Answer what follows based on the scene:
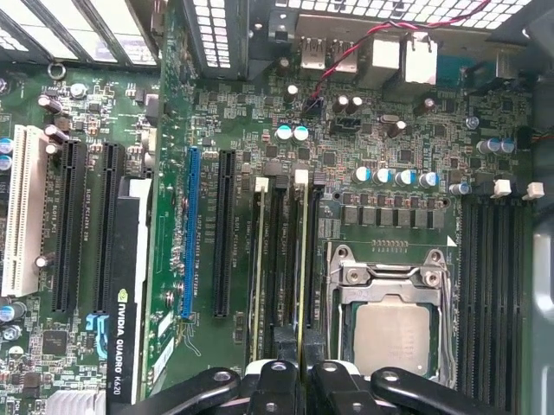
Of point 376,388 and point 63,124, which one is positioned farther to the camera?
point 63,124

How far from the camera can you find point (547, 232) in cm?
20.4

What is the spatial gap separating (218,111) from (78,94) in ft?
0.251

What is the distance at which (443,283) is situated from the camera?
19.7 cm

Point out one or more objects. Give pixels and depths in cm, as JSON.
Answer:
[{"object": "big green motherboard", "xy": [233, 104], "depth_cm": 19.5}, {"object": "square silver processor", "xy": [395, 340], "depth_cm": 19.0}]

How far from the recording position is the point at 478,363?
0.199m

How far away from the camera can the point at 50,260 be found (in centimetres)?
17.5

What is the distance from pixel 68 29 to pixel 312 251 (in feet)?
0.527

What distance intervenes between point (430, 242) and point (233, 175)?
0.122 m

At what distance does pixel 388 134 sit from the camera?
0.202m

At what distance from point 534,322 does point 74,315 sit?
10.46 inches

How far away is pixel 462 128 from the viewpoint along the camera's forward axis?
0.207m

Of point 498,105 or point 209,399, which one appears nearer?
point 209,399

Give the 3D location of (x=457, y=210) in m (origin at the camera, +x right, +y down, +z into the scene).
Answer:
(0.109, -0.001, 0.205)

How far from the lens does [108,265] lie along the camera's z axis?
180 millimetres

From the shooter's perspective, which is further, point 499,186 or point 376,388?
point 499,186

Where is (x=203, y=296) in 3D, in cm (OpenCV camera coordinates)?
(-4.0, 4.6, 18.9)

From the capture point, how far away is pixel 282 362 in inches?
4.70
